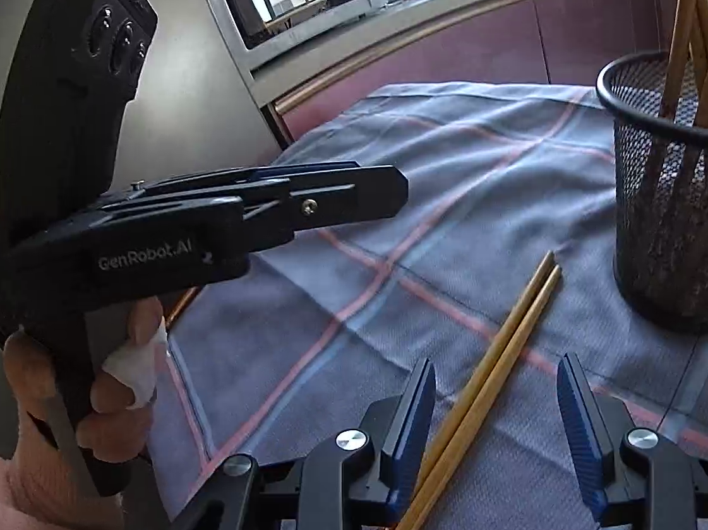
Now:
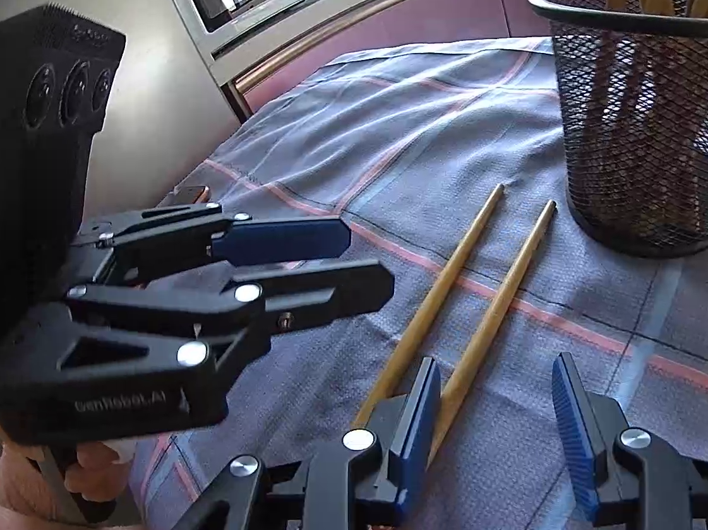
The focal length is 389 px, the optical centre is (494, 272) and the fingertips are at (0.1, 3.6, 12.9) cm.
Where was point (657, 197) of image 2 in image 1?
[701, 281]
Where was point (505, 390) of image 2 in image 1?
[552, 454]
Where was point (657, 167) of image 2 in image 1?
[703, 253]
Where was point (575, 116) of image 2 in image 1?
[628, 197]
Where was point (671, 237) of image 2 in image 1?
out of view
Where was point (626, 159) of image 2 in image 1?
[674, 243]
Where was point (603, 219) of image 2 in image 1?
[649, 296]
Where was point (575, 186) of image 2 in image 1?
[624, 262]
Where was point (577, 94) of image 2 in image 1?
[632, 176]
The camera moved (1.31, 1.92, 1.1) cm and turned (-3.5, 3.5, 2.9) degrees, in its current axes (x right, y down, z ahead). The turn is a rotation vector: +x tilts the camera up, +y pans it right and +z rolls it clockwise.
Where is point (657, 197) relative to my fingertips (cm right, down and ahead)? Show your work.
Match in image 1: (701, 281)
Lens distortion: too large to triangulate
Depth ~ 12.8 cm
Right of the camera ~ 5.8 cm
Down from the camera ~ -2.7 cm
Offset = (right, down, depth) - fingertips = (5.8, -2.7, 12.8) - (0.1, 3.6, 12.9) = (5.7, -6.3, -0.1) cm
If I closed now, would that point be between the fingertips? no
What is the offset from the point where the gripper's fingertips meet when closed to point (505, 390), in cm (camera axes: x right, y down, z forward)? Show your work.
Match in image 1: (552, 454)
Lens distortion: too large to triangulate
Depth ~ 12.8 cm
Right of the camera = (x - centre x) * depth / focal length = (505 - 494) * 12.8 / 389 = 0.4 cm
Down from the camera = (y - centre y) * depth / focal length = (390 - 272) * 12.8 / 389 = 3.9 cm
Offset = (right, down, depth) - fingertips = (0.4, 3.9, 12.8) - (0.1, 3.6, 12.9) = (0.3, 0.3, -0.1) cm
If I closed now, would that point be between the fingertips? yes
